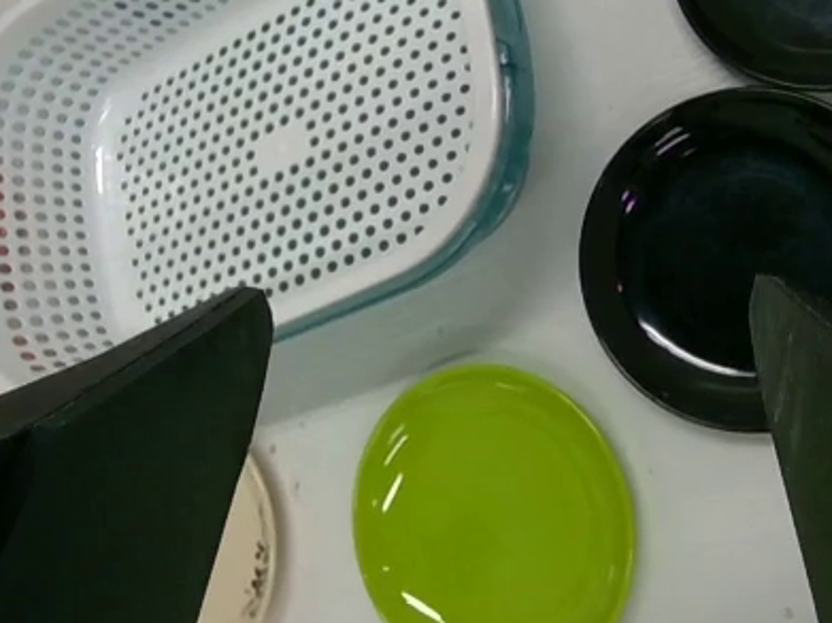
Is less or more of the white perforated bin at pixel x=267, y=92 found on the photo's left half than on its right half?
More.
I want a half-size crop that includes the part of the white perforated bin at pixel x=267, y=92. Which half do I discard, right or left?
Right.
